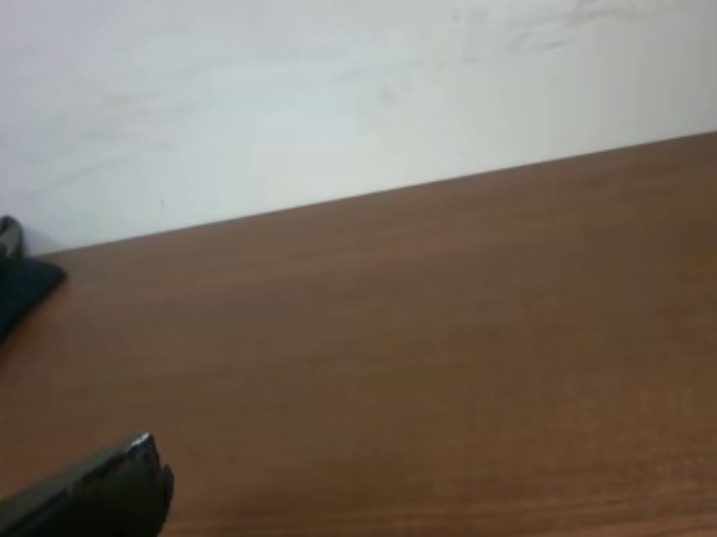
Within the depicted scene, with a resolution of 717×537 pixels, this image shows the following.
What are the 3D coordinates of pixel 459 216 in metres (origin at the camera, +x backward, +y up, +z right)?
(-0.546, 0.048, 0.093)

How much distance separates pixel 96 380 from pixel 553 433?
0.341 metres

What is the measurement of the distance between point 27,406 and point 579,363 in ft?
1.289

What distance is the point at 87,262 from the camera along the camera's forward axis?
68.6cm

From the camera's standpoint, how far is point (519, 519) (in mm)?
277

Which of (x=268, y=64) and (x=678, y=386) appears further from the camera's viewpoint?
(x=268, y=64)

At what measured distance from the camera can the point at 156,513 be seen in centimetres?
9.9

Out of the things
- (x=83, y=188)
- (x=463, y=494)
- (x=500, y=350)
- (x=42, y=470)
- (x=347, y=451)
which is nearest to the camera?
(x=463, y=494)

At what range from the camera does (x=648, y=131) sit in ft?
1.834

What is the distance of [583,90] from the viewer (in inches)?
21.66

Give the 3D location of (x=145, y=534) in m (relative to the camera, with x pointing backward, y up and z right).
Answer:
(-0.096, -0.039, -0.031)

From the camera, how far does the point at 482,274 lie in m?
0.457

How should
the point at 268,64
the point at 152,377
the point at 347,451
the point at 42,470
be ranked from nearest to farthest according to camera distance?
the point at 347,451 → the point at 42,470 → the point at 152,377 → the point at 268,64

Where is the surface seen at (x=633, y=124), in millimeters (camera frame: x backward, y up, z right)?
(-558, 141, 269)

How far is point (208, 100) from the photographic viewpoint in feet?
2.017

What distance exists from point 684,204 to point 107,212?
0.583 meters

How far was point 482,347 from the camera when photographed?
38.7 centimetres

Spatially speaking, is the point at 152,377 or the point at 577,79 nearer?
the point at 152,377

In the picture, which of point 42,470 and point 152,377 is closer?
point 42,470

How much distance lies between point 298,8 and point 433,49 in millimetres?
128

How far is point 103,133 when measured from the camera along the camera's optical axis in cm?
65.1

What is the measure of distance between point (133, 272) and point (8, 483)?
258 millimetres

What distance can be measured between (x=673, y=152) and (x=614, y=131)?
0.059 m
